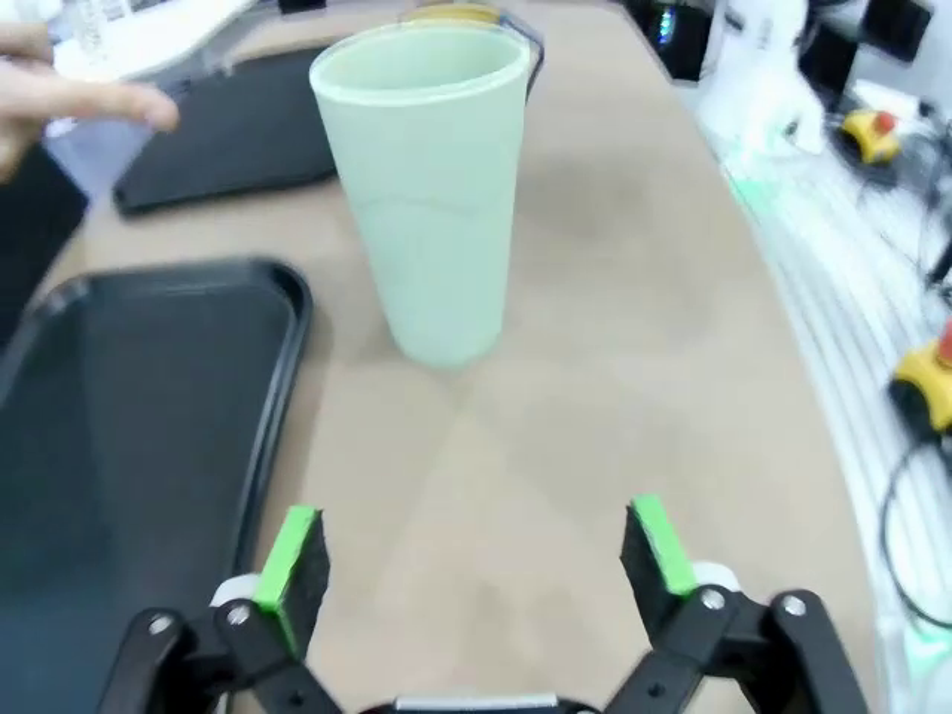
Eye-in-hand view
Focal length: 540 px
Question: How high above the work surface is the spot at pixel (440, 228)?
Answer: 99 mm

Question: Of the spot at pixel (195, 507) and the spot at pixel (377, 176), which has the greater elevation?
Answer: The spot at pixel (377, 176)

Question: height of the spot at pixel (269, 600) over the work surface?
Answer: 136 mm

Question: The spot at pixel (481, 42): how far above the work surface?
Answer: 155 mm

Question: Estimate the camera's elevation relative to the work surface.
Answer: 238 mm

